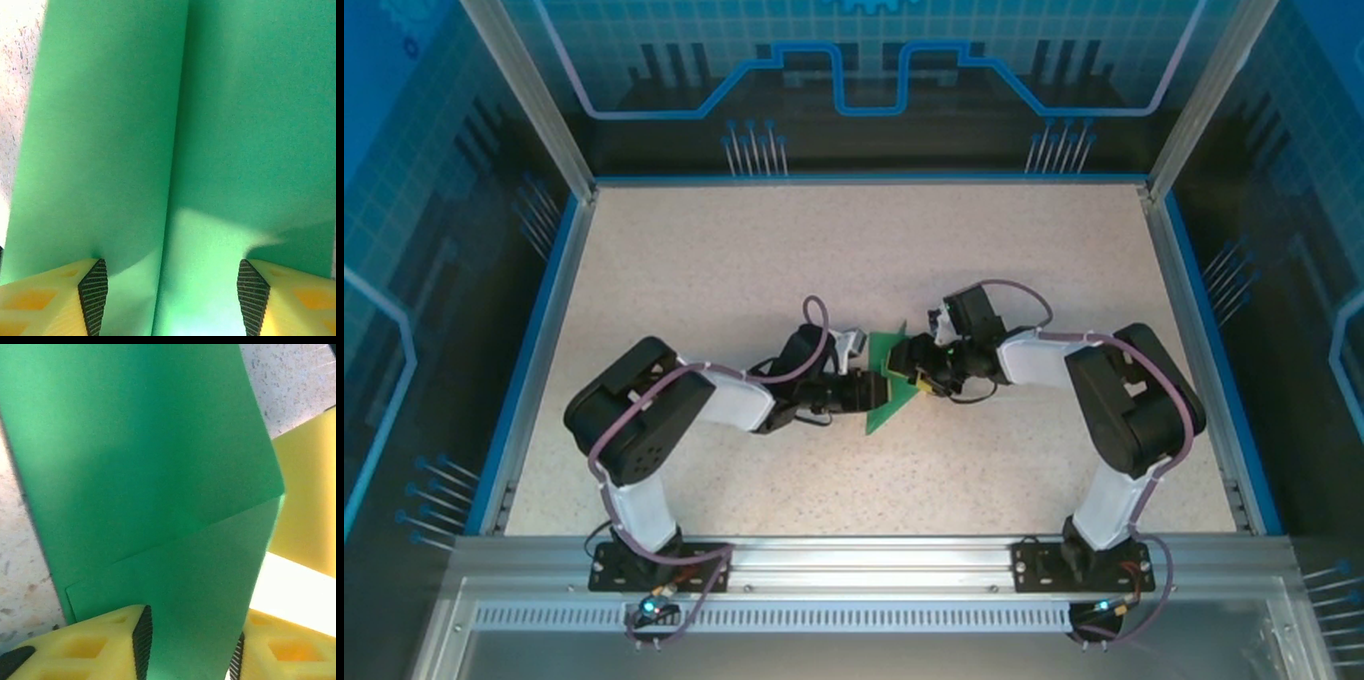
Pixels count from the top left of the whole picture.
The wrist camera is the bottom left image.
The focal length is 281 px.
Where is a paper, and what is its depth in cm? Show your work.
Position in the image: (141, 466)
Edges: (38, 535), (275, 461)
Size in pixels = sqrt((275 - 38)**2 + (535 - 461)**2) = 248 px
True size ~ 6.8 cm
Distance = focal length * true size / size in pixels = 281 * 6.8 / 248 = 7.7 cm
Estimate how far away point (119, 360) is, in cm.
8.2
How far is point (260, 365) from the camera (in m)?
0.186
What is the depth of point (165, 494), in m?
0.082
